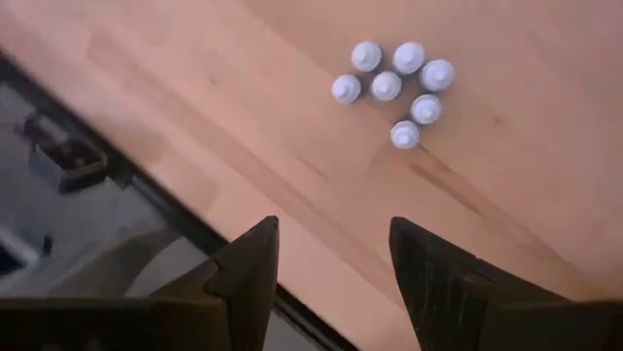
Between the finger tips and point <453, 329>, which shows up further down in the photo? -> point <453, 329>
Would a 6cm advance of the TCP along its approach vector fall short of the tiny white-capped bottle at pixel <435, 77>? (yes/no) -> yes
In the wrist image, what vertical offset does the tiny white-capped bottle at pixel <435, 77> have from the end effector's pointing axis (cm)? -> up 4.6
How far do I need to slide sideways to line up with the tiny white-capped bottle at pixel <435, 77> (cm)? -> right 5.8
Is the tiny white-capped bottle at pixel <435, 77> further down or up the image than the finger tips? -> up
